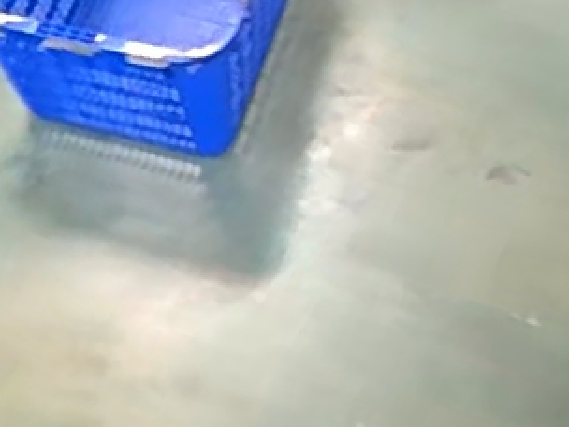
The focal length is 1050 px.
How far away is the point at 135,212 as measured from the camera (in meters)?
1.766

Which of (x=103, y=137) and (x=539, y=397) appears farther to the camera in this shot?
(x=103, y=137)

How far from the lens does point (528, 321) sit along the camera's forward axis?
5.417ft

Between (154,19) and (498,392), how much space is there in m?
0.879

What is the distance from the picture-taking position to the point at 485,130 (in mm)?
1789

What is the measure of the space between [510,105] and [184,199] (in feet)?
1.892

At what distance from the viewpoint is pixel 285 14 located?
1873 millimetres

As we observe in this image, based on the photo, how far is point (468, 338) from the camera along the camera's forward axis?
165.5 cm

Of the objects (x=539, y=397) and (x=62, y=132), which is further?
(x=62, y=132)

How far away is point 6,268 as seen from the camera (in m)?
1.688

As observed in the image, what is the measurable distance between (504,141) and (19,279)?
2.723 feet

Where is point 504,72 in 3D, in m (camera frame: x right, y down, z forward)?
(0.380, -0.246, 1.840)

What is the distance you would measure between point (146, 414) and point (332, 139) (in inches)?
22.00

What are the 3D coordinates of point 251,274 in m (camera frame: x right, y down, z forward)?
(-0.056, 0.101, 1.763)

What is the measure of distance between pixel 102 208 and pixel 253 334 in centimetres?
33.5

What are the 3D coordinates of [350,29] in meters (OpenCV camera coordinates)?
(0.120, -0.334, 1.890)

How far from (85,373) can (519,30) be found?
952 millimetres

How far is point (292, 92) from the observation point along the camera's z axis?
185.8 cm

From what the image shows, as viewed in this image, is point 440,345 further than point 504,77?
No

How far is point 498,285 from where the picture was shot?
1.672 m

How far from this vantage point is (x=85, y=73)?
5.314 feet
